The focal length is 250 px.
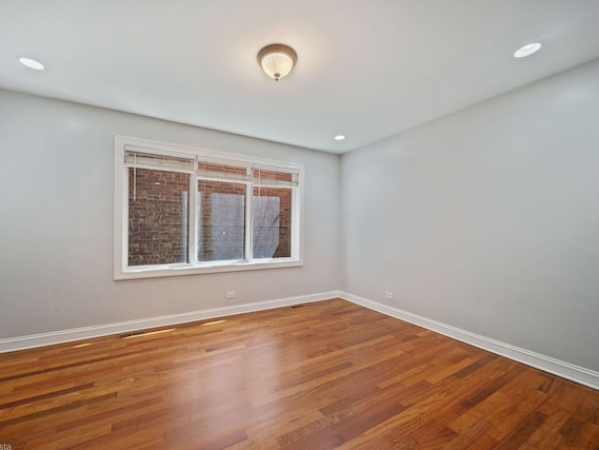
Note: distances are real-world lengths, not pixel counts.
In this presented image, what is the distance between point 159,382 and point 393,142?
156 inches

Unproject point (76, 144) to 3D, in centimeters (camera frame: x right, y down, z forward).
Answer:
(-250, -89, 265)

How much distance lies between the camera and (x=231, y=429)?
1542mm

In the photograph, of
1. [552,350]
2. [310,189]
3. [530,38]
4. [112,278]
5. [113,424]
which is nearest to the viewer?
[113,424]

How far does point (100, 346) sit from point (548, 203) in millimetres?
4612

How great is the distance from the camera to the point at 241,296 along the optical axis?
3.64m

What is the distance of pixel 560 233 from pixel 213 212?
12.5 ft

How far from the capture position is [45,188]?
8.25ft

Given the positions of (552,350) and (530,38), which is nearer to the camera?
(530,38)

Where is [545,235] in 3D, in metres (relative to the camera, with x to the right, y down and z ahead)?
(2.23, 0.10, 2.37)

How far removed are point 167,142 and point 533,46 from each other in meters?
3.68

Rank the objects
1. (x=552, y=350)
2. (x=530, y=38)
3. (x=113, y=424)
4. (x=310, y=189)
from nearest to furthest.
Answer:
(x=113, y=424) < (x=530, y=38) < (x=552, y=350) < (x=310, y=189)

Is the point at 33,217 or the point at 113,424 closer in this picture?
the point at 113,424

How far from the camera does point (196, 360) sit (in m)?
2.31

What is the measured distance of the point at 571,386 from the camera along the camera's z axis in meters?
2.13

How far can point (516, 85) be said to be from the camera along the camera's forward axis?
249cm

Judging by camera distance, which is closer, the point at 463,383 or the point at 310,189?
the point at 463,383

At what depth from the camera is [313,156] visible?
4.39 meters

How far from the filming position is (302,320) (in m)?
3.37

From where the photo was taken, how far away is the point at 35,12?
152 centimetres

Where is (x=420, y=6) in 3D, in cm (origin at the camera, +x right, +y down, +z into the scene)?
(75, -136, 158)

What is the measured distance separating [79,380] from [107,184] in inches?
78.7

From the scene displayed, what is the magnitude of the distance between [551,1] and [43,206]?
14.8ft
